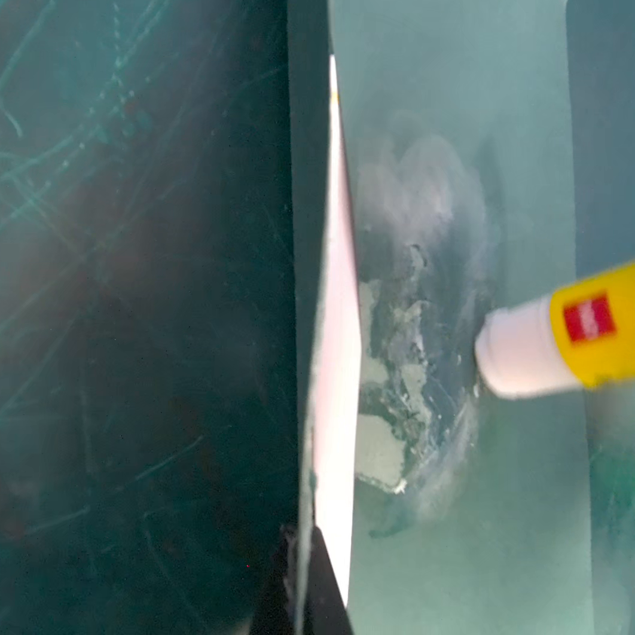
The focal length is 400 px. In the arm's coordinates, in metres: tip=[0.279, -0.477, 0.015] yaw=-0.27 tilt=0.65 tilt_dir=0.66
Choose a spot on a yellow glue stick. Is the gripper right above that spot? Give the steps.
Yellow glue stick: at (623, 324)
Spot straight below the gripper: (298, 523)
Offset right in the image ≈ 0.061 m
Offset up in the image ≈ 0.045 m
Image right, in the arm's axes = (cos(yaw), sin(yaw)) = (cos(-0.27), sin(-0.27)) = (0.964, -0.267)
Image up, in the arm's axes = (-sin(yaw), cos(yaw)) = (0.267, 0.964)
Move = offset right * image right + offset up * image up = 0.061 * (0.964, -0.267) + 0.045 * (0.267, 0.964) = (0.071, 0.027) m
New position = tip + move = (0.279, -0.477) + (0.071, 0.027) = (0.350, -0.450) m
Length of the move = sqrt(0.071^2 + 0.027^2) = 0.076 m
Lined up (within 0.02 m)? 0.076 >= 0.02, so no
